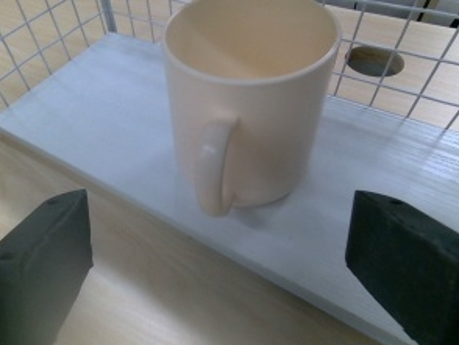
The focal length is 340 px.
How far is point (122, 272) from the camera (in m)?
0.202
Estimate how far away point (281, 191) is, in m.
0.190
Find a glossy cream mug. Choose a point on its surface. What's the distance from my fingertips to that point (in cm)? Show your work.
Where the fingertips would meet: pixel (215, 206), depth ~ 11.2 cm
Glossy cream mug: pixel (253, 97), depth ~ 13.4 cm
Forward = object depth - fingertip depth = 13.4 - 11.2 = 2.2 cm
Right of the fingertips ~ 1.7 cm
Down from the fingertips ~ -4.2 cm
Straight-line distance = sqrt(forward**2 + right**2 + down**2) = sqrt(2.2**2 + 1.7**2 + (-4.2)**2) = 5.0 cm
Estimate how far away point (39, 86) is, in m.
0.299
